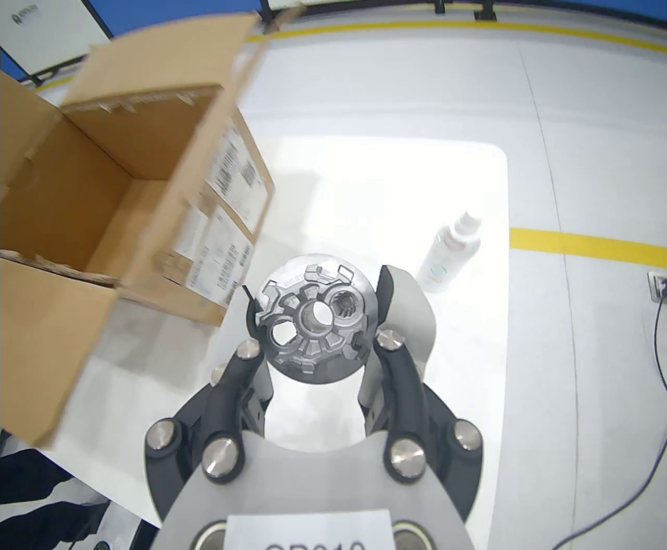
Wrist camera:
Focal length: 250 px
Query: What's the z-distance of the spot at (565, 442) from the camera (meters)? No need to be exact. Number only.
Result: 0.69
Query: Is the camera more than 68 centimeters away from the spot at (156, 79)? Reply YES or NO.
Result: NO
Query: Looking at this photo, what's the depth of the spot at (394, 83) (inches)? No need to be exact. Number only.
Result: 57
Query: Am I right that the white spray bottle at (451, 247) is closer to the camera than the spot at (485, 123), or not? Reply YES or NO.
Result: YES
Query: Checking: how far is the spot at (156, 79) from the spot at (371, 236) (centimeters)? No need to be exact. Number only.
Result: 33
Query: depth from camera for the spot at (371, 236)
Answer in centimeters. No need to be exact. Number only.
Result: 35
